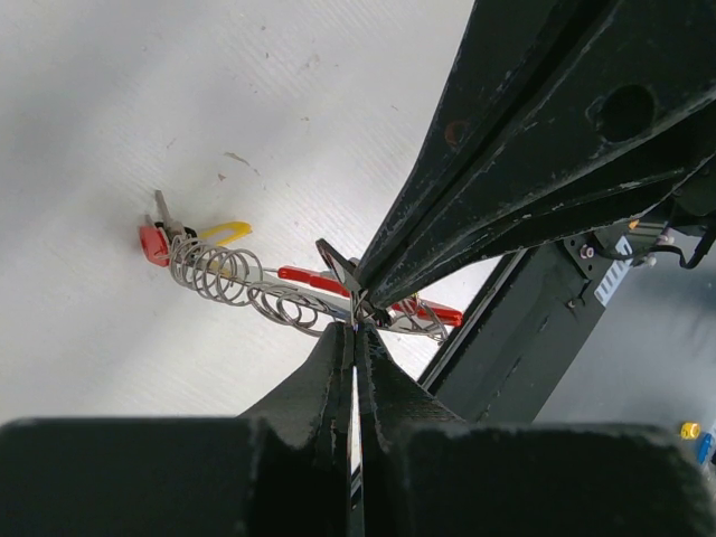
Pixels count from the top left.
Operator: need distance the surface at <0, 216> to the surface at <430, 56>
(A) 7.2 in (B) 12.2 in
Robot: (B) 12.2 in
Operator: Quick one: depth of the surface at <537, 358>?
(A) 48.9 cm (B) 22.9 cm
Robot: (A) 48.9 cm
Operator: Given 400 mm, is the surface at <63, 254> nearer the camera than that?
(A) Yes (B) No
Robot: (A) Yes
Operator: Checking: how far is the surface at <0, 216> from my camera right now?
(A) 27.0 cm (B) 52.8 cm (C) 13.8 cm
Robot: (A) 27.0 cm
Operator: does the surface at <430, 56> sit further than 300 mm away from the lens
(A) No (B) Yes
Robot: (B) Yes
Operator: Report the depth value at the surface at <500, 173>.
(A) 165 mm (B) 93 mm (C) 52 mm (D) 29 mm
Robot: (B) 93 mm
